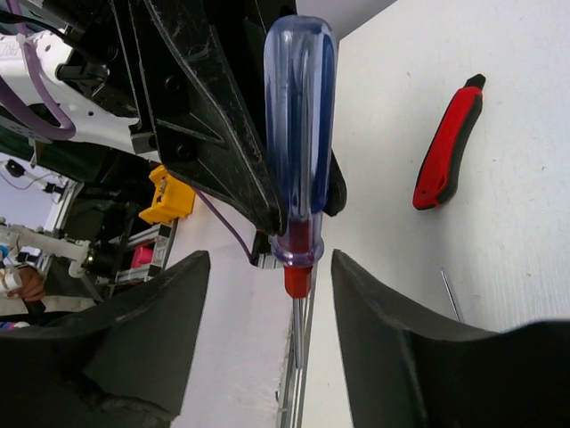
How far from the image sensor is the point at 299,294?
0.470ft

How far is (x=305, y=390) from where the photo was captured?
41.9 cm

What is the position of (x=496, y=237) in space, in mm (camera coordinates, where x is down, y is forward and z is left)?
(17, 312, -191)

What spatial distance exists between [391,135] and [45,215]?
348.9 cm

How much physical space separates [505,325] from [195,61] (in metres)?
0.30

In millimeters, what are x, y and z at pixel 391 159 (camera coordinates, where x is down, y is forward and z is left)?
(-75, 435, -133)

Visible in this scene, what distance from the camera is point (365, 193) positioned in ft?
1.48

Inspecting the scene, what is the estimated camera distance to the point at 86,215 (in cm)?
320.4

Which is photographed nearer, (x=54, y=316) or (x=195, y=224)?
(x=195, y=224)

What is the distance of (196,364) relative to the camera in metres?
0.62

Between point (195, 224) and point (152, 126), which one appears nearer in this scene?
point (152, 126)

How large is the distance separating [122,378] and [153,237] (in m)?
0.91

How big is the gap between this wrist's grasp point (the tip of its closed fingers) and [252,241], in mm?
464

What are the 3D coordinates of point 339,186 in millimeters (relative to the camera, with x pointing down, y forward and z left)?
(-11, 120, -19)

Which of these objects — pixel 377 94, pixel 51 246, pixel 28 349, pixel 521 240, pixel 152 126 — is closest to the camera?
pixel 28 349

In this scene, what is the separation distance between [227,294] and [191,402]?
18.9cm

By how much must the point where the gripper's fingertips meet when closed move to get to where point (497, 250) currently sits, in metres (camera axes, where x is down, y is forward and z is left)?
(0.011, 0.159, -0.196)

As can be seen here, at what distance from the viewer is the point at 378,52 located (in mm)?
524

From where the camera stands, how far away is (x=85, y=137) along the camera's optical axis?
1.473 feet

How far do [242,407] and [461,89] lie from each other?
0.49 meters

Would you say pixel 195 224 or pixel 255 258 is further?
pixel 195 224

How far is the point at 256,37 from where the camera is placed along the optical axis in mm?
131

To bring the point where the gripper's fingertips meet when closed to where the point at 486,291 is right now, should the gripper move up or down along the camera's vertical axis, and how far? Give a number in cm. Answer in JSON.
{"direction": "down", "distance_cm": 4.7}

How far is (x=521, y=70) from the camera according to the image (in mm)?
344

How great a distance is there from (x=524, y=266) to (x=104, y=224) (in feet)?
11.36

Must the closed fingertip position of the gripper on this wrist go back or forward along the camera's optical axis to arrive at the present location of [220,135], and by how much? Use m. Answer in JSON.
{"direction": "back", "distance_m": 0.018}

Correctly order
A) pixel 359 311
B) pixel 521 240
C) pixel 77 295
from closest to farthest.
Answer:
1. pixel 359 311
2. pixel 521 240
3. pixel 77 295
